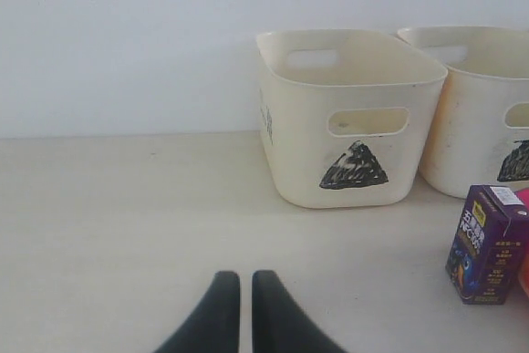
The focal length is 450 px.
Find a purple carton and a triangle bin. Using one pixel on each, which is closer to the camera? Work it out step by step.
Purple carton: pixel (492, 243), depth ~ 33.6 cm
Triangle bin: pixel (295, 137), depth ~ 45.4 cm
Comparison: 33.6 < 45.4
Answer: purple carton
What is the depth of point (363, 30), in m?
0.618
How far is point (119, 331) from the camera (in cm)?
35.8
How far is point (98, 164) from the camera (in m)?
0.605
